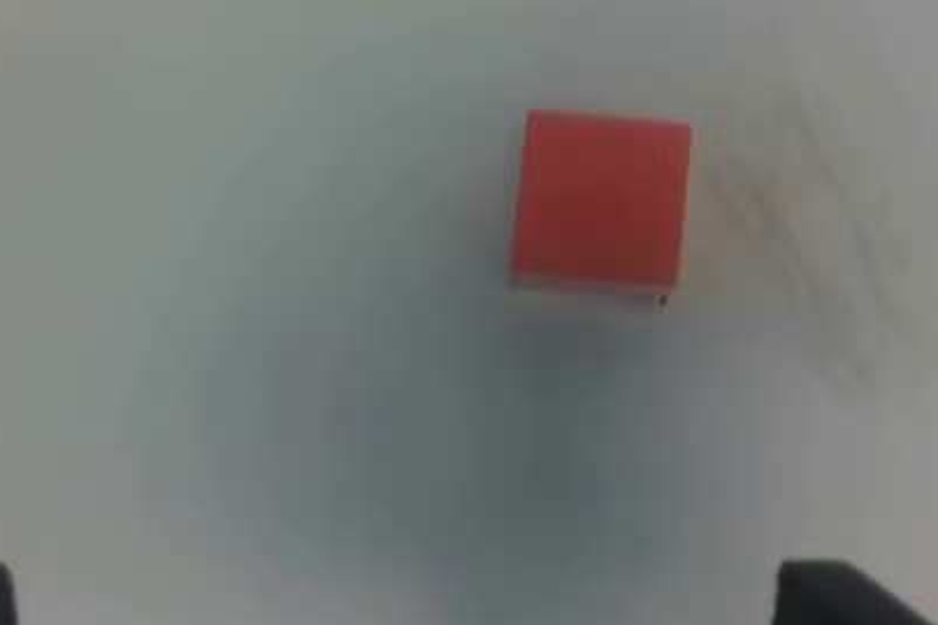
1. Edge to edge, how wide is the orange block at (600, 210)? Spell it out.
four centimetres
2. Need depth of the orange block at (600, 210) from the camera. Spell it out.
thirty-five centimetres
